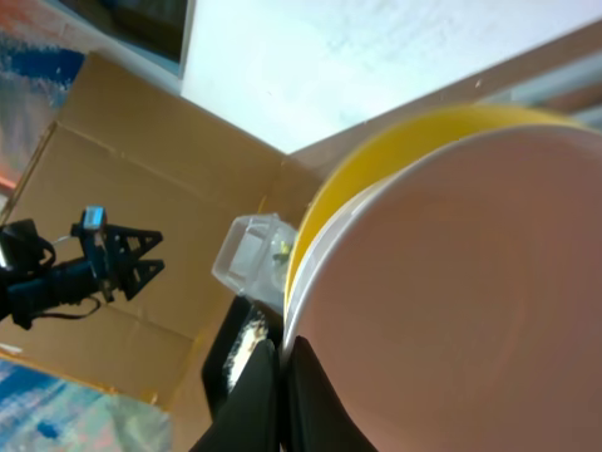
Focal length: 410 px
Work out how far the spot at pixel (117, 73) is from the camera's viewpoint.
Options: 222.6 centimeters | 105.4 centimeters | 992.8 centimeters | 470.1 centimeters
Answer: 105.4 centimeters
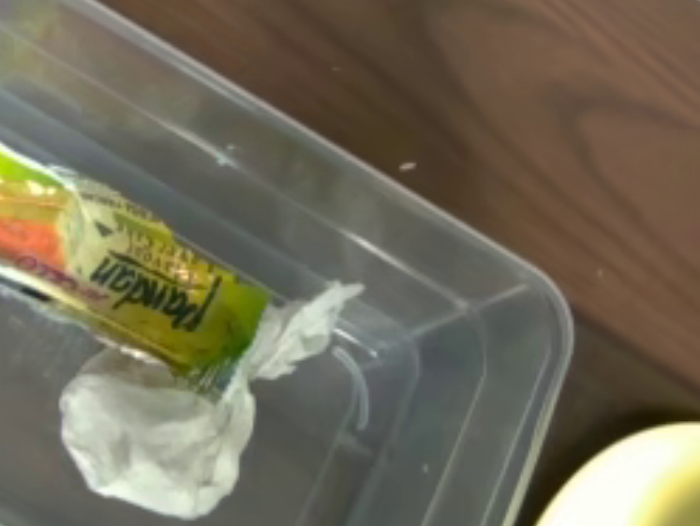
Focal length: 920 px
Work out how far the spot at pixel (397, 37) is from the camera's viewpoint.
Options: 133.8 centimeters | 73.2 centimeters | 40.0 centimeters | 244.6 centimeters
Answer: 40.0 centimeters
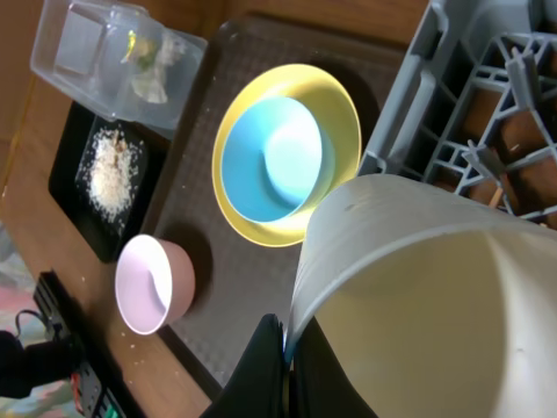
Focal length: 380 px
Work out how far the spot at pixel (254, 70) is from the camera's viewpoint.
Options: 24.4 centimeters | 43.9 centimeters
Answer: 43.9 centimeters
